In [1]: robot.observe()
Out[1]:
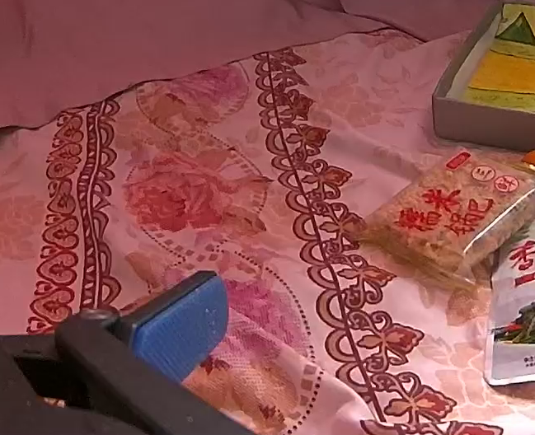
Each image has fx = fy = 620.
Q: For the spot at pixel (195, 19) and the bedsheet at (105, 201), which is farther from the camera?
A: The spot at pixel (195, 19)
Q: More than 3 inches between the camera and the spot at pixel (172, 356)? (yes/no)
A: Yes
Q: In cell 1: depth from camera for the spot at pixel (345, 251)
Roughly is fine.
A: 14 inches
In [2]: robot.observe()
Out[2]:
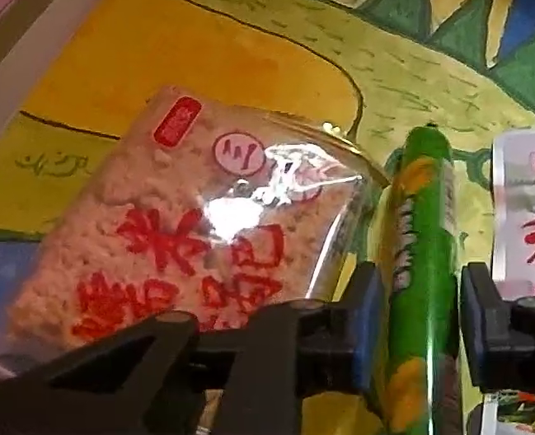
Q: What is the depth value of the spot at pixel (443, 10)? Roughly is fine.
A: 10 inches
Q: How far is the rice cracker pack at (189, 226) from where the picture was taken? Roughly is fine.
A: 6 inches
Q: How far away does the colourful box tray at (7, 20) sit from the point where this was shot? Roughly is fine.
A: 7 inches
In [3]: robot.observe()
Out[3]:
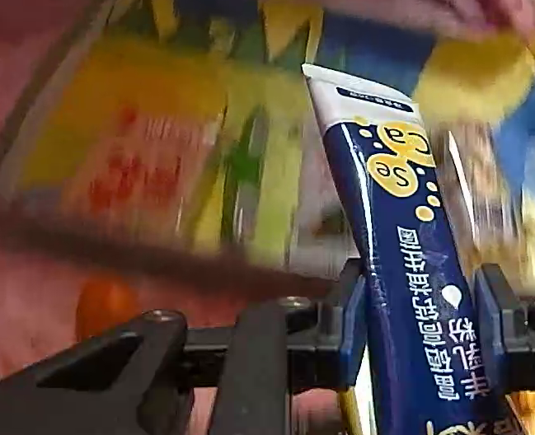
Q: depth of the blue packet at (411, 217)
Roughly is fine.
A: 6 inches
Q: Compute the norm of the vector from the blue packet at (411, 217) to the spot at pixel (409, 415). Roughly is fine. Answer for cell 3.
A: 2 inches
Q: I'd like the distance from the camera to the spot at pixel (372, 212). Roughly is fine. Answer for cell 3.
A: 6 inches
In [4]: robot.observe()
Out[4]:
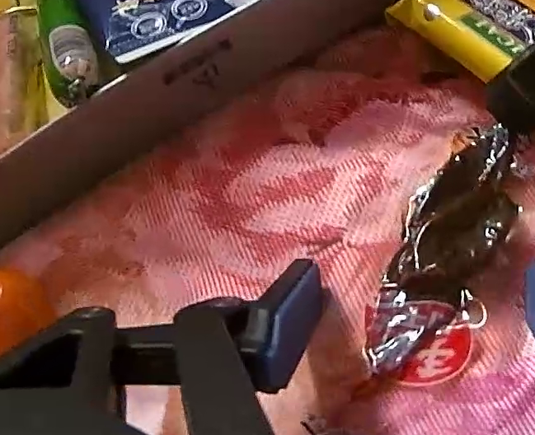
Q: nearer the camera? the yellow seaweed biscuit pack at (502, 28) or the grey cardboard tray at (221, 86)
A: The yellow seaweed biscuit pack
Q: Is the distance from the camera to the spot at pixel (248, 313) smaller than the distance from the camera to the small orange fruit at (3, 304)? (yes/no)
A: Yes
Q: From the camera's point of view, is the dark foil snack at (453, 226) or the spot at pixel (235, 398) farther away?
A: The dark foil snack at (453, 226)
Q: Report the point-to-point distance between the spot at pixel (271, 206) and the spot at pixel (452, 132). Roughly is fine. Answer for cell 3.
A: 5 inches
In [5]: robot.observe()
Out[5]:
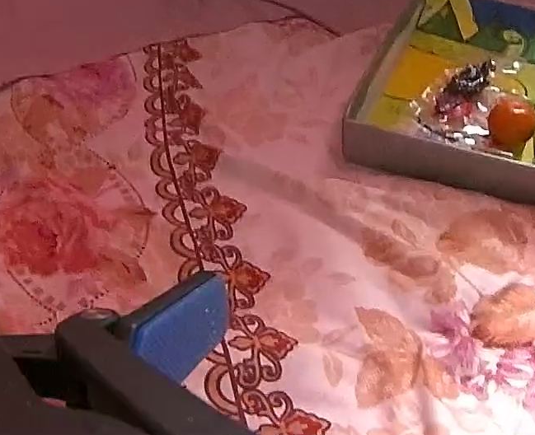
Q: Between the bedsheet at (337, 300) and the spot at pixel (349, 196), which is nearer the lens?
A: The bedsheet at (337, 300)
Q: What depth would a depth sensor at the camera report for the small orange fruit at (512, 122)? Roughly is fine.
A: 15 inches
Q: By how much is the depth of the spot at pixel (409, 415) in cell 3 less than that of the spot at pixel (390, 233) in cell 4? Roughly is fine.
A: 2 inches
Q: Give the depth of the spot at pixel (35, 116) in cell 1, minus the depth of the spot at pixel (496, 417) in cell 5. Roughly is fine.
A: 10 inches
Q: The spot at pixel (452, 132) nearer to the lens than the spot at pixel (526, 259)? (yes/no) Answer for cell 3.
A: No
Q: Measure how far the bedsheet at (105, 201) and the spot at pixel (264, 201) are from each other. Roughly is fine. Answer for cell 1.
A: 4 inches
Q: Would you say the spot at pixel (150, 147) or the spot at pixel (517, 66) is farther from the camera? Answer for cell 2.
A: The spot at pixel (517, 66)
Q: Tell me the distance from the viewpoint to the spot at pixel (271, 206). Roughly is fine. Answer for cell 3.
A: 14 inches
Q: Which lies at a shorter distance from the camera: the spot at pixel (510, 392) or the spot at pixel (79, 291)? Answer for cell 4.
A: The spot at pixel (510, 392)
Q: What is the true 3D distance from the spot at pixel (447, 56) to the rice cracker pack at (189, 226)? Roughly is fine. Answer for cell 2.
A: 6 inches
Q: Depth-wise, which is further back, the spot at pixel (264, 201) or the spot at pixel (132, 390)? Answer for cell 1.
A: The spot at pixel (264, 201)
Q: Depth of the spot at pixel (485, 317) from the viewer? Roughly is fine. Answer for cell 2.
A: 4 inches
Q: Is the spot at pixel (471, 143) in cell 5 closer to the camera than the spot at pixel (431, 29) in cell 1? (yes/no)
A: Yes
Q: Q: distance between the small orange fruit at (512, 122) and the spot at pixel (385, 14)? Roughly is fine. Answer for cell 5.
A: 10 inches
